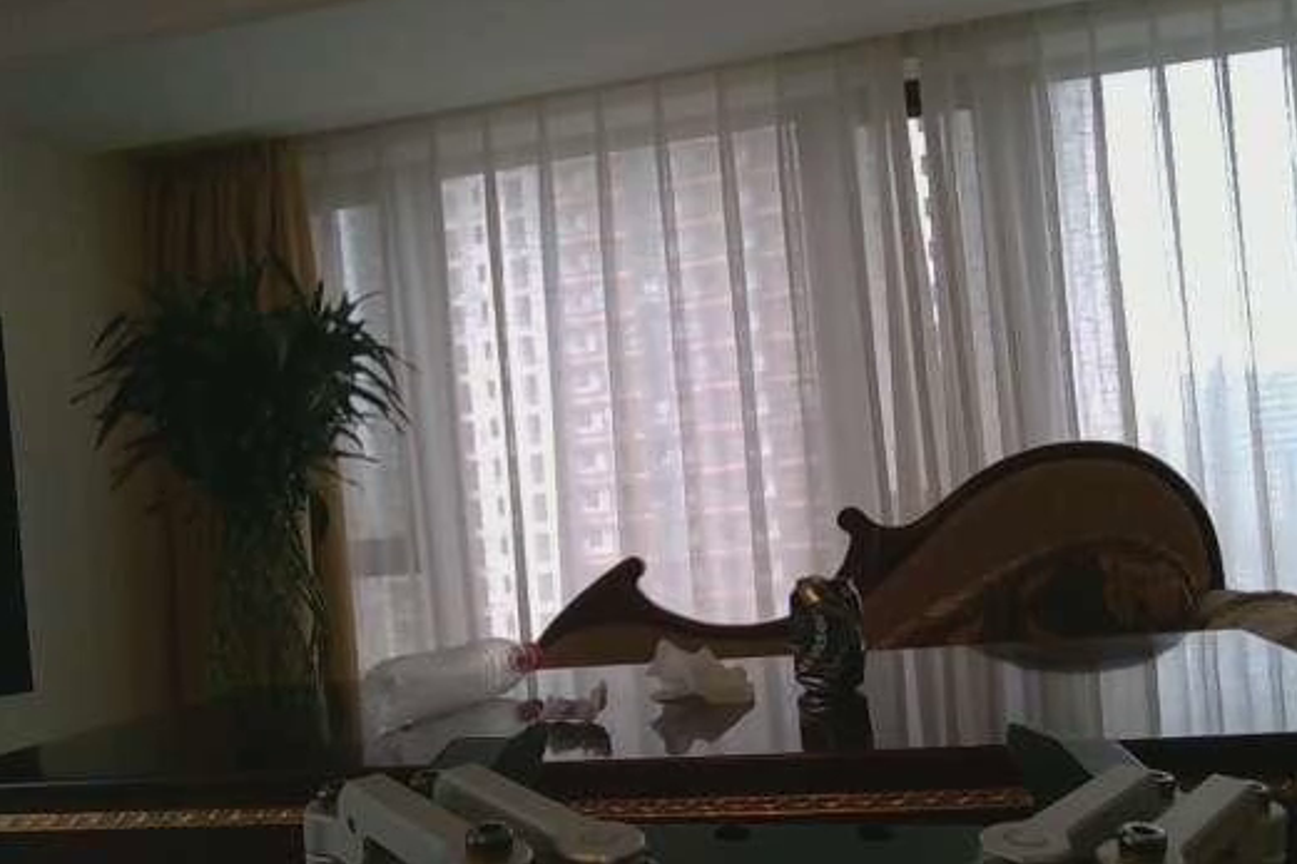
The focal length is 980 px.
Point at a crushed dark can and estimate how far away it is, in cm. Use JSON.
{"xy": [825, 603], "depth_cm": 80.3}
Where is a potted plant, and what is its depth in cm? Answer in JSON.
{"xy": [250, 379], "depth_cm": 231.5}
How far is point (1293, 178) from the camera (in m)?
2.650
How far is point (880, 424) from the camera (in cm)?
284.8
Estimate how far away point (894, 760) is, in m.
0.618
